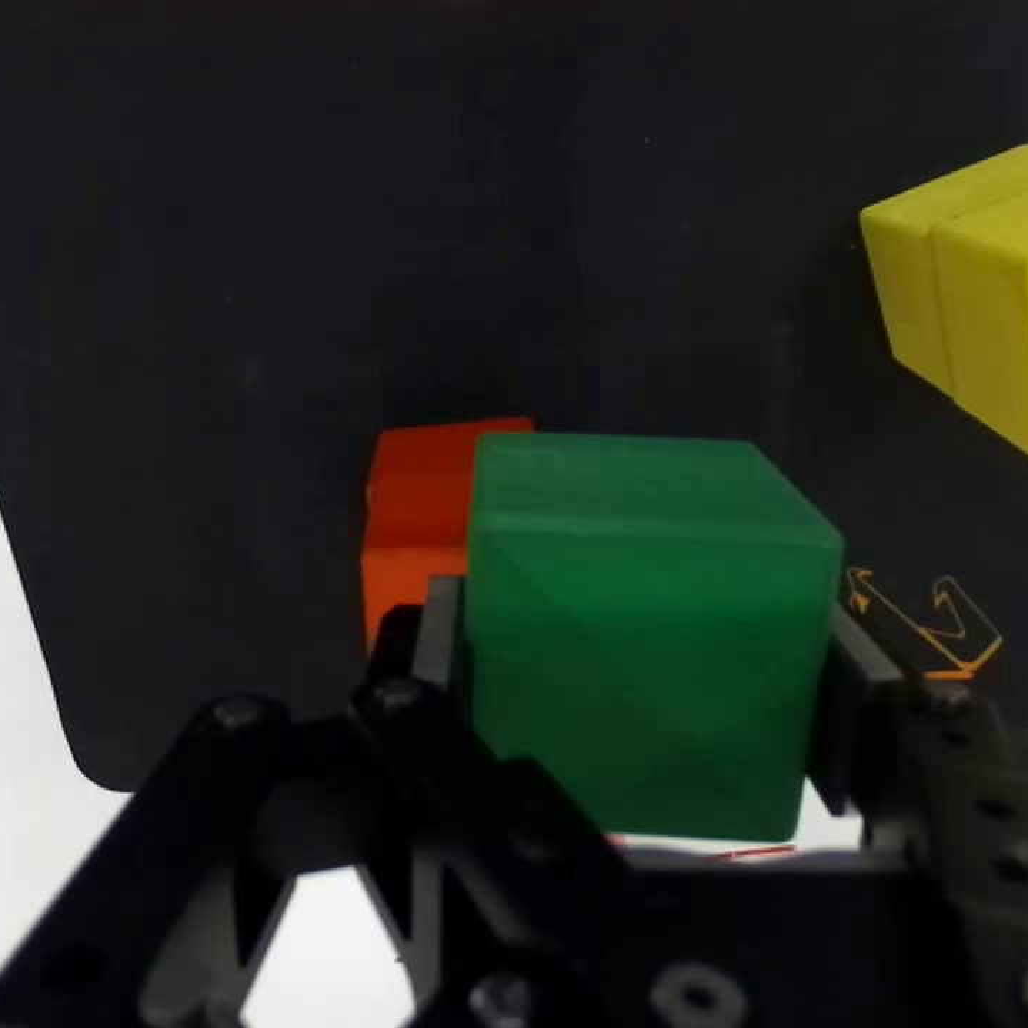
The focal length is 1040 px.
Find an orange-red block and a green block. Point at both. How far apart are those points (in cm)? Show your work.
Orange-red block: at (417, 497), depth ≈ 27.7 cm
Green block: at (651, 580), depth ≈ 14.7 cm
Difference across the image ≈ 3.9 cm
Depth difference = 27.7 - 14.7 = 13.0 cm
Total distance = √(difference across the image² + depth difference²) = √(3.9² + 13.0²) = 13.6 cm
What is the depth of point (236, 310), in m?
0.330
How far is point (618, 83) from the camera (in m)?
0.299
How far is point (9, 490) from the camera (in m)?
0.361
